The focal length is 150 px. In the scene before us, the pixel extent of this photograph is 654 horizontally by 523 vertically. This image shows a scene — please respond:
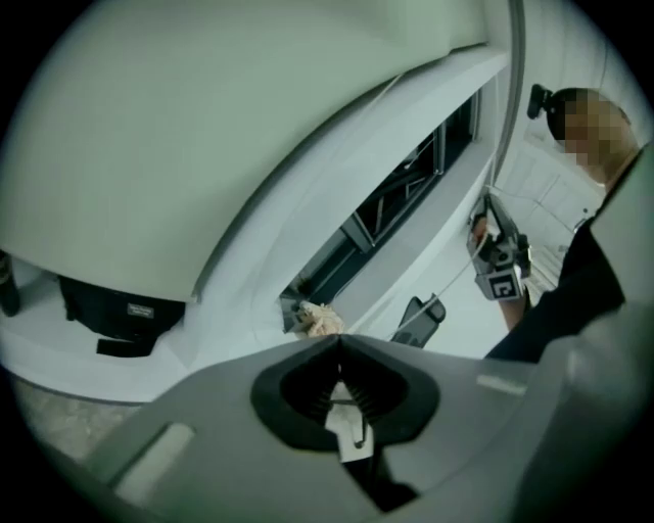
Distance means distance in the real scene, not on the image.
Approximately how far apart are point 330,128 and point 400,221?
83.1 centimetres

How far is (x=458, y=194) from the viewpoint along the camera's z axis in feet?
2.63

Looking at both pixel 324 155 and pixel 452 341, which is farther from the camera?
pixel 452 341

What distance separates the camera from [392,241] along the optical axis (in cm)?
93.2

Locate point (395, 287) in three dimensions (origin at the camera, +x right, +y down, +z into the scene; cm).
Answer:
(42.8, 18.7, 97.4)

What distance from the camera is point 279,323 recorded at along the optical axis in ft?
2.09

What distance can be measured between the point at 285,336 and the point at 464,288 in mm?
2273

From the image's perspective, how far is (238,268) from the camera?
23.4 centimetres

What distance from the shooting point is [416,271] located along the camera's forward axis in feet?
3.59

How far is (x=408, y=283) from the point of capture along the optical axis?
1214 millimetres

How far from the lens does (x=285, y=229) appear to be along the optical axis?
0.21 metres

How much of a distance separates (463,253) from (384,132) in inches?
96.13

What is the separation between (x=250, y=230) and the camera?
0.25 metres

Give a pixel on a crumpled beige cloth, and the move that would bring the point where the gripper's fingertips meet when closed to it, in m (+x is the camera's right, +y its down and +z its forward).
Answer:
(319,319), offset (-0.074, 0.262, 0.667)

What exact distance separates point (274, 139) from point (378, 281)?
2.829ft

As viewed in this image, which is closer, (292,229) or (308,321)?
(292,229)

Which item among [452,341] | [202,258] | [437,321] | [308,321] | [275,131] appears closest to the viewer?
[275,131]

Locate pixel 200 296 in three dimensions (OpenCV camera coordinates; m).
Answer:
(-0.295, 0.084, 0.280)

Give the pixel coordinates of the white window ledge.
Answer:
(240, 305)
